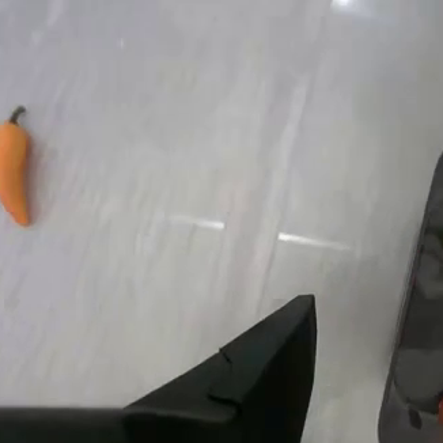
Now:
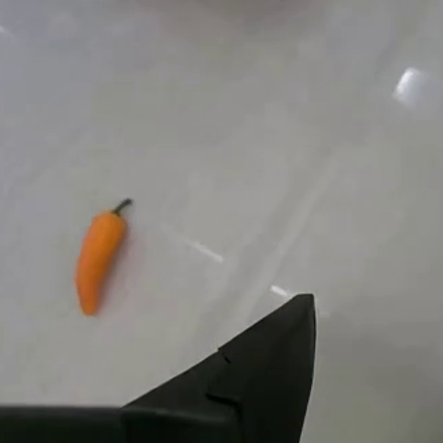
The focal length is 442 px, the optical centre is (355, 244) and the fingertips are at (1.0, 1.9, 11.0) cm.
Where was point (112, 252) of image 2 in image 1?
[24, 164]
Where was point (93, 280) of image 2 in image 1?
[15, 193]
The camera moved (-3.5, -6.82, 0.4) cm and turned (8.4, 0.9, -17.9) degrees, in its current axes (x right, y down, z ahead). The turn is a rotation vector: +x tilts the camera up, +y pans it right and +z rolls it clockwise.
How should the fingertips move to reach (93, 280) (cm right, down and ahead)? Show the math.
In image 1: (15, 193)
Lens distortion: small
With the camera's turn undone = (15, 193) rotated by (-8.4, -0.9, 17.9) degrees = (34, 155)
Disparity in y = 155 - 280 = -125 px
Pixels from centre = 155 - 244 = -89 px
Depth = (focal length * move down - pixels from centre * move ahead) / disparity = (442 * (-6.82) - (-89) * 0.4) / (-125) = (-3014.44 - (-35.6)) / (-125) = -2978.84 / (-125) = 23.8 cm
Right of the camera: about -14.3 cm
Down from the camera: about 2.0 cm
From the fingertips = (right, down, depth) - fingertips = (-14.3, 2.0, 23.8) - (1.0, 1.9, 11.0) = (-15.3, 0.1, 12.8) cm
Between the fingers? no
